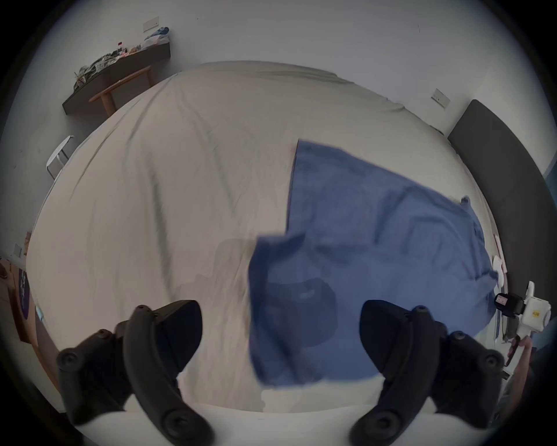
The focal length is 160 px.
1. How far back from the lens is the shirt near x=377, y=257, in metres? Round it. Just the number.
0.20
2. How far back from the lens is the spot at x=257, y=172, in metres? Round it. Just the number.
0.24
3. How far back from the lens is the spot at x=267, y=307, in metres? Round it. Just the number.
0.16
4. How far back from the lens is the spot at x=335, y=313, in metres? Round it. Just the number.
0.17
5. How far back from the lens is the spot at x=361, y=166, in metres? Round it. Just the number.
0.28
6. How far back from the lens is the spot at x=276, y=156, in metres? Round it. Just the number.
0.26
